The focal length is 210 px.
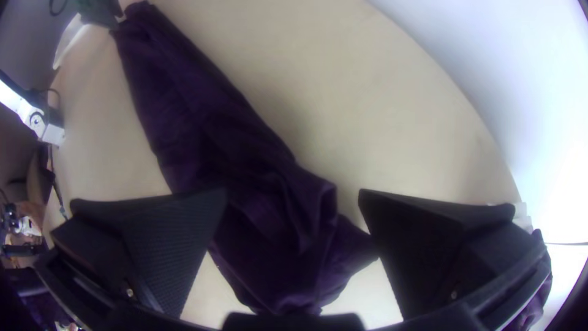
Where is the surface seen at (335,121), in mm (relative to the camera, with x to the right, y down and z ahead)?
(51, -23, 257)

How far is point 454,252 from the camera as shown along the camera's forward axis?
3.8 cm

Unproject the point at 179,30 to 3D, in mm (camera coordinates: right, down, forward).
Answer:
(-200, -190, 289)

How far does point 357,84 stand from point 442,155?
162 millimetres

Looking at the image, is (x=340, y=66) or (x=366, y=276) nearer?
(x=366, y=276)

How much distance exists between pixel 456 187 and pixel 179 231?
1.087 feet

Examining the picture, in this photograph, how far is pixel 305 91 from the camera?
265 mm

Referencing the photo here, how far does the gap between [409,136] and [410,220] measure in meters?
0.226

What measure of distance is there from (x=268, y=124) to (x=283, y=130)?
1.9 centimetres

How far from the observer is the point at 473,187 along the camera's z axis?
0.774ft

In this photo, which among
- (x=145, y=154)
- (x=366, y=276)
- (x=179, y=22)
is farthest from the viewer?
(x=179, y=22)

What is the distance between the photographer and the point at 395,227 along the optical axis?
0.227 feet

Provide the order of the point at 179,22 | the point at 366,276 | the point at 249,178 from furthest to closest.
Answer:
the point at 179,22 → the point at 366,276 → the point at 249,178

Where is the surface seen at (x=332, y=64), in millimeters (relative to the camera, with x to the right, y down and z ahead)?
(52, -104, 273)

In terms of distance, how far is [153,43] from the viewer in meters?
0.266

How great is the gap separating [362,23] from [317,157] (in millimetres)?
226

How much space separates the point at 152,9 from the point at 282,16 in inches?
11.17

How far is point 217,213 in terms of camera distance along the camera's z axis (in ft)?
0.304

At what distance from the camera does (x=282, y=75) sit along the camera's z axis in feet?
0.885

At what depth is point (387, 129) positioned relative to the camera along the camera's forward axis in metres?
0.255

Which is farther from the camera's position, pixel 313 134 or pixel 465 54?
pixel 465 54

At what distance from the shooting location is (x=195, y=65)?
259 millimetres

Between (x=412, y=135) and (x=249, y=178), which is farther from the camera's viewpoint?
(x=412, y=135)
